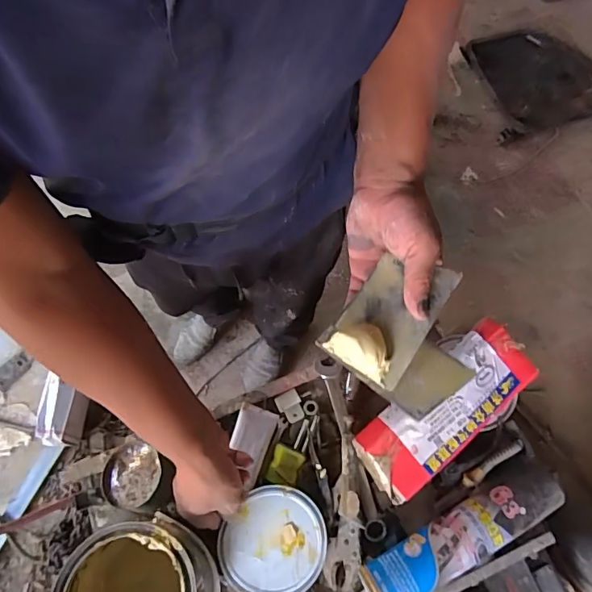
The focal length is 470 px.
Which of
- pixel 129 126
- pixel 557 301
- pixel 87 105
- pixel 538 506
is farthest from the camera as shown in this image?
pixel 557 301

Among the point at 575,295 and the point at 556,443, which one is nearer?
the point at 556,443

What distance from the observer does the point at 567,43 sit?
6.479 feet

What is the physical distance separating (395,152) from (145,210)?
23.2 cm

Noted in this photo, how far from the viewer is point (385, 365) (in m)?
0.418

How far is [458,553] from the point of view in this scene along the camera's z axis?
574 millimetres

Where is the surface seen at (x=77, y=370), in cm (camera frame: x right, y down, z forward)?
(-18.9, 6.5, 40.3)

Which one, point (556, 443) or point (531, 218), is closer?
point (556, 443)

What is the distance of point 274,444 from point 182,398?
228 millimetres

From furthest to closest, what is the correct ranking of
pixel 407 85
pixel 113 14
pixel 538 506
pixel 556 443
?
pixel 556 443 → pixel 538 506 → pixel 407 85 → pixel 113 14

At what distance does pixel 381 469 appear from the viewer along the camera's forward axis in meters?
0.588

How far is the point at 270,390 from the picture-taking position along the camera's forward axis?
68.2 cm

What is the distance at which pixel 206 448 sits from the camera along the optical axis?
1.642 feet

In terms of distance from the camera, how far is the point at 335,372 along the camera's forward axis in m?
0.685

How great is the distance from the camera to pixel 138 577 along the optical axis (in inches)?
24.24

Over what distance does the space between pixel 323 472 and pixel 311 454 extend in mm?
28

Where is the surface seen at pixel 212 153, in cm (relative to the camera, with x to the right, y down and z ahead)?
(-5.9, -10.1, 33.0)

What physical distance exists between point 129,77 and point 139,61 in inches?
0.42

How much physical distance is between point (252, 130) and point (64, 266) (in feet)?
0.630

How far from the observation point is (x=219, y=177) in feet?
1.189

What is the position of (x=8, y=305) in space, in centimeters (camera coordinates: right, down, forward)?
(-21.8, 0.7, 35.3)

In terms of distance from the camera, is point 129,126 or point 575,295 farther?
point 575,295

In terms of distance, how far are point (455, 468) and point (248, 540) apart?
29.4 cm
